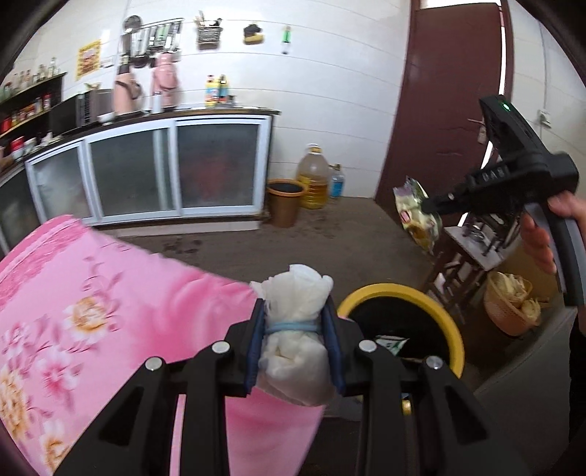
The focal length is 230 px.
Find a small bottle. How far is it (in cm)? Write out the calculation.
Pixel: (337, 181)
Edges: (337, 163), (337, 198)
Span in the image = 198 - 163 = 35 px
Real span ≈ 29.7 cm
Distance from the camera = focal length × real span / span in the image = 230 × 29.7 / 35 = 195.2 cm
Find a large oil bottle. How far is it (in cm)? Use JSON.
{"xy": [313, 175], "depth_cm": 165.0}
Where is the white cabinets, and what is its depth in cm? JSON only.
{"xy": [164, 164], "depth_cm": 101.4}
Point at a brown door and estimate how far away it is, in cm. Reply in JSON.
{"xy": [446, 91], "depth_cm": 100.4}
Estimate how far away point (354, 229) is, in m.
1.610
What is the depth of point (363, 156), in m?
1.868
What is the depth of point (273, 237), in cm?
139.1
